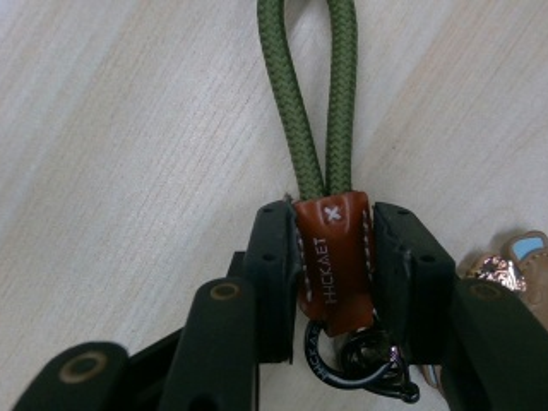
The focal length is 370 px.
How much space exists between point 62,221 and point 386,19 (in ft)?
0.393

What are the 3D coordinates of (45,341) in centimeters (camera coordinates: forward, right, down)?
(12.5, -7.3, 4.4)

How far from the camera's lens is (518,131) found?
0.110 m

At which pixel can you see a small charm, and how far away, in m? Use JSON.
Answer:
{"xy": [540, 271], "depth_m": 0.103}

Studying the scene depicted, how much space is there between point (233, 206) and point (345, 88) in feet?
0.168

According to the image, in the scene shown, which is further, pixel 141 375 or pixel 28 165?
pixel 28 165

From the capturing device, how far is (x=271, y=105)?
0.116 m

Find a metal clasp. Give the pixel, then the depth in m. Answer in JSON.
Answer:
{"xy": [360, 360], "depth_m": 0.093}

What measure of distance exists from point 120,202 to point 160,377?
6.9 centimetres

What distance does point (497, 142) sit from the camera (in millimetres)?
111

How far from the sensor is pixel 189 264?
12.1cm

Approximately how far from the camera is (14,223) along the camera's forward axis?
12.4 cm

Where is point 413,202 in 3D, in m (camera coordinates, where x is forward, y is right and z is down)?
(0.114, 0.044, -0.001)

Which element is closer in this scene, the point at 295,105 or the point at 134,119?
the point at 295,105

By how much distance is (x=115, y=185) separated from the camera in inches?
4.77

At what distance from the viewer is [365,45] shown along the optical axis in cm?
11.3

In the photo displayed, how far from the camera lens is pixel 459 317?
0.205 ft

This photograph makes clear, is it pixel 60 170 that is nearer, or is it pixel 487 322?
pixel 487 322

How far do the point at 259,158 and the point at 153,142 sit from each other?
0.034 metres
